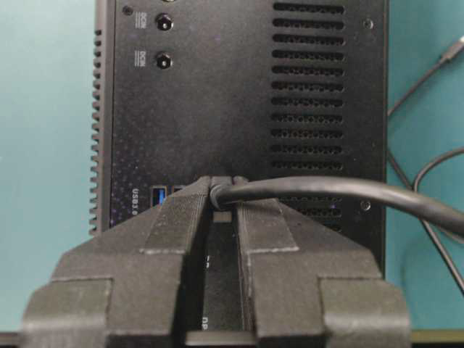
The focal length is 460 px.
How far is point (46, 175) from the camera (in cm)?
41.4
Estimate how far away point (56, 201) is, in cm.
41.5
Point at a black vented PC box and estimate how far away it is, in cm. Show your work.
Location: (255, 90)
Opposite edges: (93, 117), (385, 117)
Size in the image = 385 - 93 = 292 px
True size: about 12.5 cm
Depth = focal length * true size / size in the image = 460 * 12.5 / 292 = 19.7 cm
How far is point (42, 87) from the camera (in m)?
0.417
